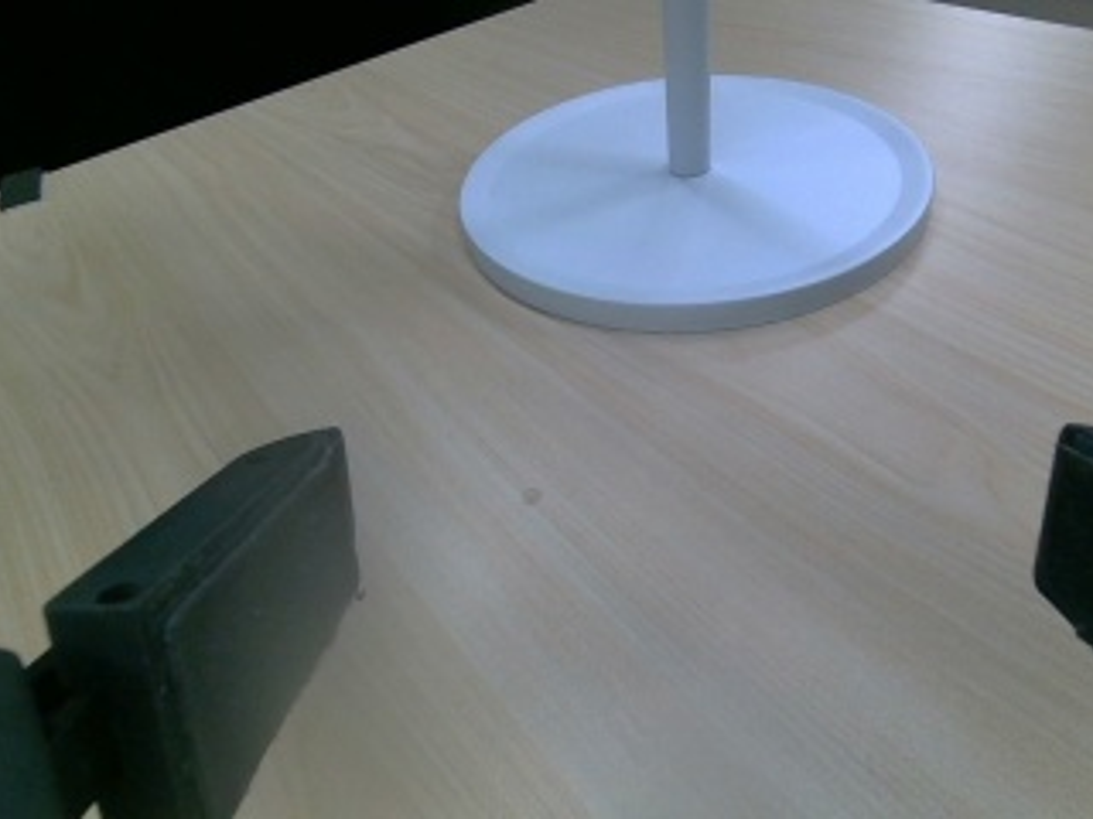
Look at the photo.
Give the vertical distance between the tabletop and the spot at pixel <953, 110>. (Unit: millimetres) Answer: 0 millimeters
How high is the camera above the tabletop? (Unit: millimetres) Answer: 170 millimeters
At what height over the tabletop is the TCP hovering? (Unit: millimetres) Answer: 87 millimeters
